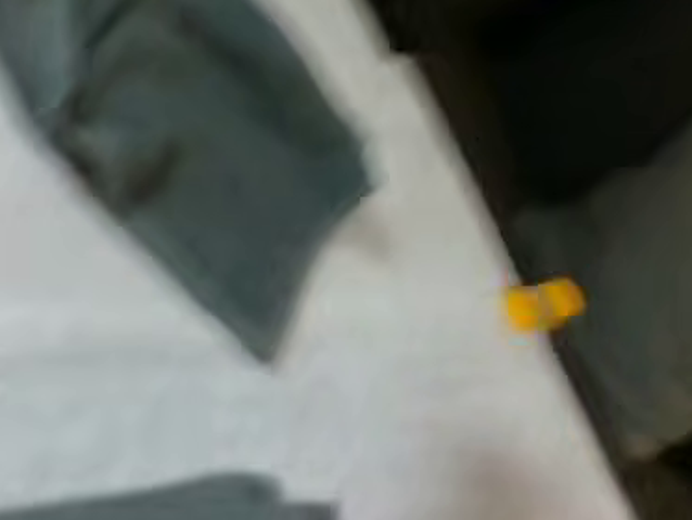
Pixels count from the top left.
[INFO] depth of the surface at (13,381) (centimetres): 34.7
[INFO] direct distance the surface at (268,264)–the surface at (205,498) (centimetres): 12.9
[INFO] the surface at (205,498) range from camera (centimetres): 37.8
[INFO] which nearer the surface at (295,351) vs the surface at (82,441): surface at (82,441)
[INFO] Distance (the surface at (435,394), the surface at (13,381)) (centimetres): 22.2
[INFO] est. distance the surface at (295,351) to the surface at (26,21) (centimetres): 15.9
